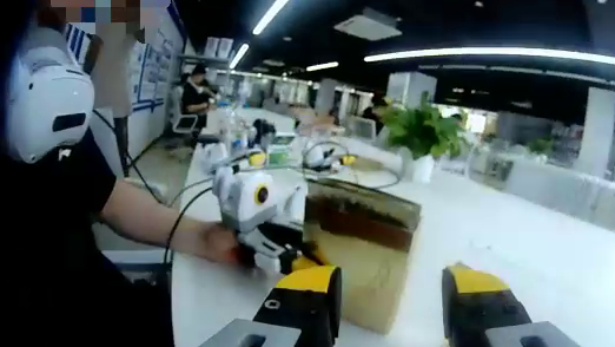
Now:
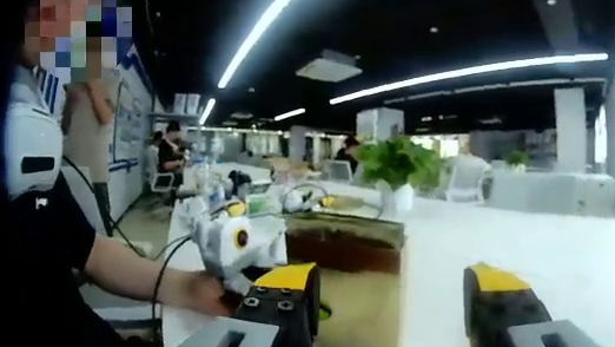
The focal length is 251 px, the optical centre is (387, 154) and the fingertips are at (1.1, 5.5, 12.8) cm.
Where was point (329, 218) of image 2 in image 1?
[349, 188]
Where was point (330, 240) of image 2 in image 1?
[348, 211]
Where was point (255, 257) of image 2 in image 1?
[272, 214]
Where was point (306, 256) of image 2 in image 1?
[323, 221]
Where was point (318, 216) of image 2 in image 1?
[340, 184]
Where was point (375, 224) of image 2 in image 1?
[393, 202]
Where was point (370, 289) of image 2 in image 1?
[378, 262]
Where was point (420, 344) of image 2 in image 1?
[413, 319]
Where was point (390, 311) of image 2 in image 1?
[393, 285]
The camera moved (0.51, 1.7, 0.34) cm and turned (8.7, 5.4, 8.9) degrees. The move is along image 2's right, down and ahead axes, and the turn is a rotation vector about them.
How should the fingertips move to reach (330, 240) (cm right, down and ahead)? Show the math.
Same point in image 1: (348, 211)
Lens distortion: too large to triangulate
Estimated depth ≈ 22.1 cm
Right of the camera ≈ -5.4 cm
Down from the camera ≈ 8.0 cm
From the fingertips = (right, down, depth) - fingertips = (-5.4, 8.0, 22.1) - (1.1, 5.5, 12.8) = (-6.5, 2.5, 9.3) cm
Would closing now pinch that exact spot? no
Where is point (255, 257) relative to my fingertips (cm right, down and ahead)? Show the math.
Same point in image 1: (272, 214)
Lens distortion: too large to triangulate
Estimated depth ≈ 27.8 cm
Right of the camera ≈ -17.6 cm
Down from the camera ≈ 13.6 cm
From the fingertips = (right, down, depth) - fingertips = (-17.6, 13.6, 27.8) - (1.1, 5.5, 12.8) = (-18.7, 8.1, 15.0) cm
Would closing now pinch that exact spot? no
